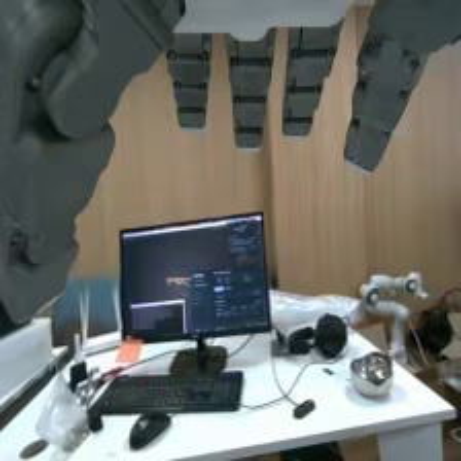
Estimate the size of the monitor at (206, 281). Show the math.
True span ≈ 53.4 cm
Endpoints: (122, 288), (265, 277)
Apparent span = √((265 - 122)² + (288 - 277)²) = 143 px
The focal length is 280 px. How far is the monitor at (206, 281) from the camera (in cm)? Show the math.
Distance from the camera = focal length · true span / apparent span = 280 · 53.4 / 143 = 104.6 cm
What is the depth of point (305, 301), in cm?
111.3
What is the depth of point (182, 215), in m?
2.758
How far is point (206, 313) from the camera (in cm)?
102.1
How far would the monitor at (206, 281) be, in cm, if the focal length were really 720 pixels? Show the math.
Distance from the camera = focal length · true span / apparent span = 720 · 53.4 / 143 = 268.9 cm
